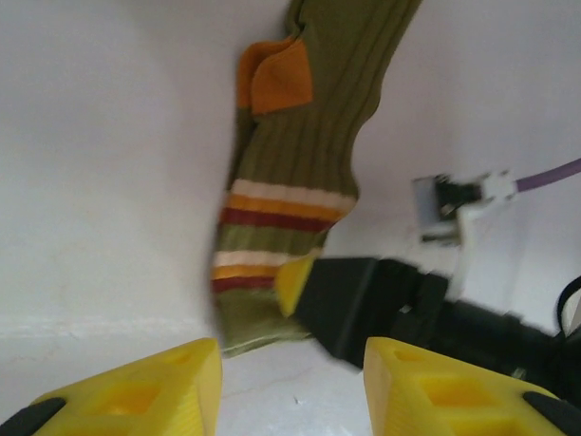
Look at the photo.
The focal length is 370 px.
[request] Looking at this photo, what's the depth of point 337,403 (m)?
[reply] Roughly 0.337 m from the viewpoint.
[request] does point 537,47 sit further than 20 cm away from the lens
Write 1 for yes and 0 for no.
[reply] 1
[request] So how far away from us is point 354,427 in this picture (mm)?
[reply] Looks like 359 mm.
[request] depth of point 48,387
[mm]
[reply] Maybe 206 mm.
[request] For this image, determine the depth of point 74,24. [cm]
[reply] About 17.6 cm.
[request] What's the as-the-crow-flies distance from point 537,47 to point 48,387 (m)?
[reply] Straight line: 0.498 m.
